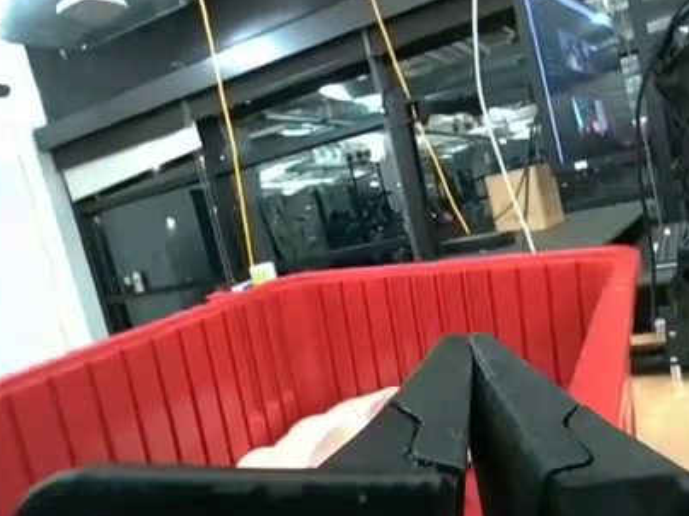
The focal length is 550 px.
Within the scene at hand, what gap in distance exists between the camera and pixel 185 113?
4238mm

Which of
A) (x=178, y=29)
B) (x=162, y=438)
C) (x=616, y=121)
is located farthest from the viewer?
(x=178, y=29)

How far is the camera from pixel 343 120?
12.761 ft

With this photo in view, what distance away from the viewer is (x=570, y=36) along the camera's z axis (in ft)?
3.416

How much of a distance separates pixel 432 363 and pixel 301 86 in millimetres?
3797

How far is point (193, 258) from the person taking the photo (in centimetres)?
472.1

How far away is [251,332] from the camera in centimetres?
65.9

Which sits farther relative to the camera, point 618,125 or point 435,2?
point 435,2

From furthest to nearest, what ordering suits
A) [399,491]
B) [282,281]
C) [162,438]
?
[282,281], [162,438], [399,491]

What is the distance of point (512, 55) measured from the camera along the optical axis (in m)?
3.087

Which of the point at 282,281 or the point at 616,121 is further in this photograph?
the point at 616,121

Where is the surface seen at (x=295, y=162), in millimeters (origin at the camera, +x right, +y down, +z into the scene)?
(-347, -712, 4206)

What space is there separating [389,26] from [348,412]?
2933 millimetres

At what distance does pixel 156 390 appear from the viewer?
21.14 inches

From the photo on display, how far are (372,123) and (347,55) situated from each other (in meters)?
0.576

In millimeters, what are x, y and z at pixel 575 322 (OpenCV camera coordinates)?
(248, 70, 566)

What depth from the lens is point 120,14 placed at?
3.073 meters

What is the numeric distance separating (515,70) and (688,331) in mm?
2737

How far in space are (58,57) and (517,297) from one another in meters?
4.761

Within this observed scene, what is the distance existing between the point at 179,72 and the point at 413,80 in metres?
1.717

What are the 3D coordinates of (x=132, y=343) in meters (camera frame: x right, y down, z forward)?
(-0.189, 0.077, 0.525)

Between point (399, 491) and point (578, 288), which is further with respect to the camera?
point (578, 288)

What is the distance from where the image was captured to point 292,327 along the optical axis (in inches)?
28.17
